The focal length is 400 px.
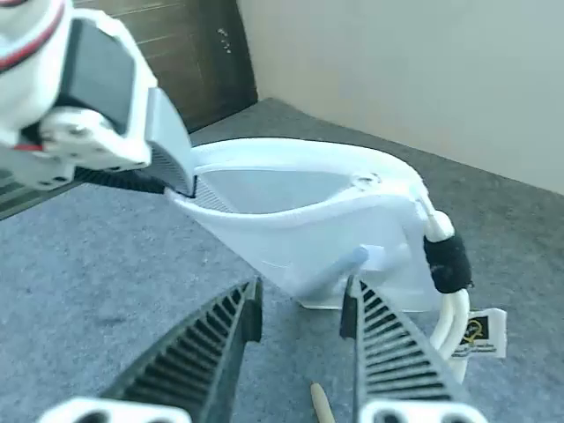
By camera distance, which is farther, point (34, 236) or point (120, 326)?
point (34, 236)

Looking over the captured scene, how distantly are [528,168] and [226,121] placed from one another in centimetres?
47.6

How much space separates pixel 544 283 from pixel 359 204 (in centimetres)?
26.5

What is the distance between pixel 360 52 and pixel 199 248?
0.338 metres

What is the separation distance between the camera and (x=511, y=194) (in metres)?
0.449

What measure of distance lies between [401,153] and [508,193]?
14.6cm

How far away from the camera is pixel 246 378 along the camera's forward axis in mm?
314

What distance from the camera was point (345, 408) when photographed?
286 mm

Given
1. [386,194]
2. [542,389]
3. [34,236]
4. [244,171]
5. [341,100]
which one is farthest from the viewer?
[341,100]

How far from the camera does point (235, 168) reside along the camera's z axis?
0.671 feet

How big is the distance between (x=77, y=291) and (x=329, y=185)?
13.54 inches

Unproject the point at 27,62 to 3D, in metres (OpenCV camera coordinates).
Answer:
(-0.071, -0.040, 0.107)

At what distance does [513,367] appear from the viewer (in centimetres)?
29.4

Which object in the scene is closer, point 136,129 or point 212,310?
point 212,310

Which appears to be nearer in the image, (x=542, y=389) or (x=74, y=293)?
(x=542, y=389)

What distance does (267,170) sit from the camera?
19.9 centimetres

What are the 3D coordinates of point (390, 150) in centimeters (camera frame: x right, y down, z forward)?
(13.9, -8.7, 55.9)

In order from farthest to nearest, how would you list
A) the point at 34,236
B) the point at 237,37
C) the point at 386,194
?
the point at 237,37, the point at 34,236, the point at 386,194

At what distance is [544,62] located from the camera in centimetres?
38.6

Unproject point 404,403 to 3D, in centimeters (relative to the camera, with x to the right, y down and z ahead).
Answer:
(2.1, 3.6, 7.4)

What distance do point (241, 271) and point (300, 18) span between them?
0.396 m

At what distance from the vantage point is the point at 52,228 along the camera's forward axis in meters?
0.510

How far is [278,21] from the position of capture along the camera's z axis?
626mm
